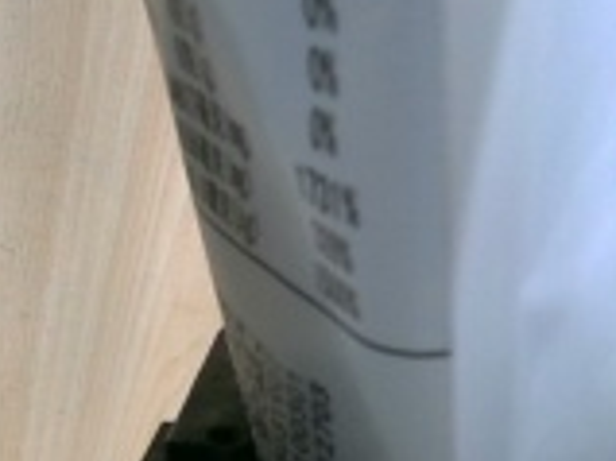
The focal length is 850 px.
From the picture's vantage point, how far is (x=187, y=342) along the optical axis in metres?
0.286

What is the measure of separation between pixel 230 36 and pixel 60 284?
0.197 metres

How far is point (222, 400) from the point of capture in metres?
0.086

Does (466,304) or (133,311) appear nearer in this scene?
(466,304)

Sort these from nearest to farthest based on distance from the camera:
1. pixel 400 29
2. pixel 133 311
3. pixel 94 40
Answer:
pixel 400 29 → pixel 94 40 → pixel 133 311

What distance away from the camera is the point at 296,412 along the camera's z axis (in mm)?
65

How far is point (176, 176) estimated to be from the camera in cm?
25.6

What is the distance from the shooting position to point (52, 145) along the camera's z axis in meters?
0.218

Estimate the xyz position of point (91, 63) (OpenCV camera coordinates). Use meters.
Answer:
(-0.053, -0.041, 0.219)

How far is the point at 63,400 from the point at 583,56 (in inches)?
9.03

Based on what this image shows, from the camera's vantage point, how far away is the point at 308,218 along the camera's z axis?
0.053 m

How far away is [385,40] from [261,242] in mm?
19

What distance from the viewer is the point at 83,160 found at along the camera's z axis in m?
0.227

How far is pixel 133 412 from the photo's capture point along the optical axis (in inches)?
10.92

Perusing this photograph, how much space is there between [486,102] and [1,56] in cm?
17.6

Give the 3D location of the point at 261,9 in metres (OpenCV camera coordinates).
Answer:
(-0.002, -0.012, 0.048)

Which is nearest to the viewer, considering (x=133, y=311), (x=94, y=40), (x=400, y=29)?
(x=400, y=29)

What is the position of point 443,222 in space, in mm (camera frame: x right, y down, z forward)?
(8, 0, 48)

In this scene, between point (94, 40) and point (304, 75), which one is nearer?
point (304, 75)

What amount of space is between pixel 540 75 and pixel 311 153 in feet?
0.045

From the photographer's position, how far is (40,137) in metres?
0.215

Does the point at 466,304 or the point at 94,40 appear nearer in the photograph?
the point at 466,304
